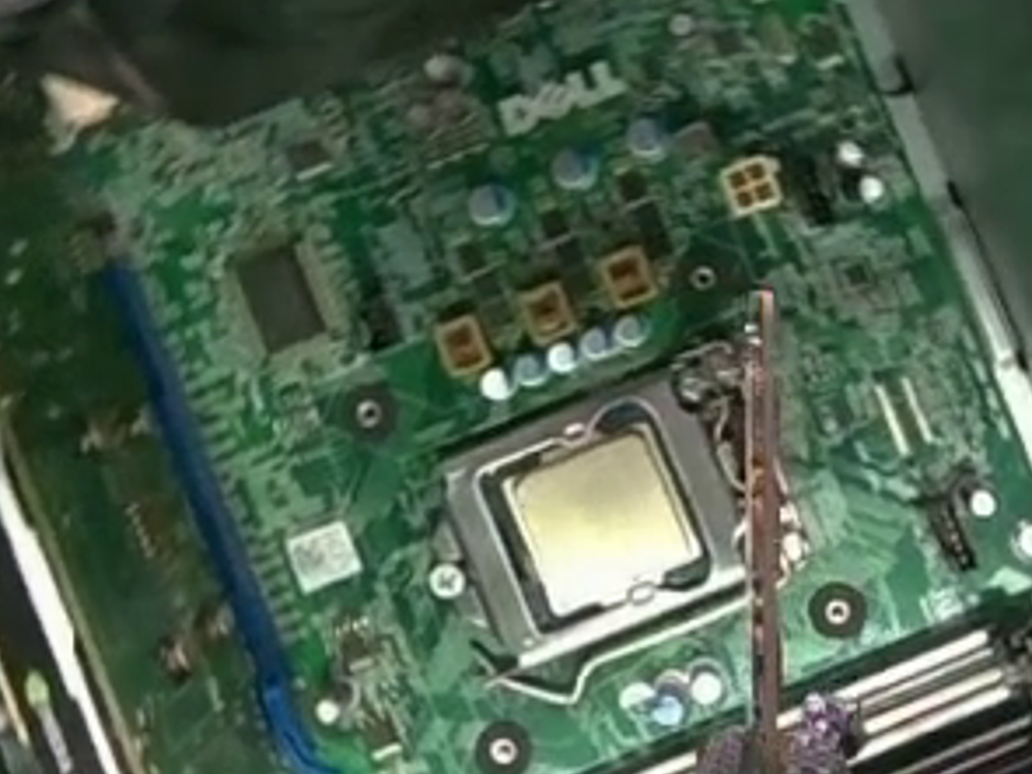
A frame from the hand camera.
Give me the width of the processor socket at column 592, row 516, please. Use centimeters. 5.6 centimeters
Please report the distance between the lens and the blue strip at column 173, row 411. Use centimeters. 28.0 centimeters
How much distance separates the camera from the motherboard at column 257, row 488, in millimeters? 289 millimeters
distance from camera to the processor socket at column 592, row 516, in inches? 11.2 inches
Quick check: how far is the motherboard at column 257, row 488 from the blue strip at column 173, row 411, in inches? 1.0 inches
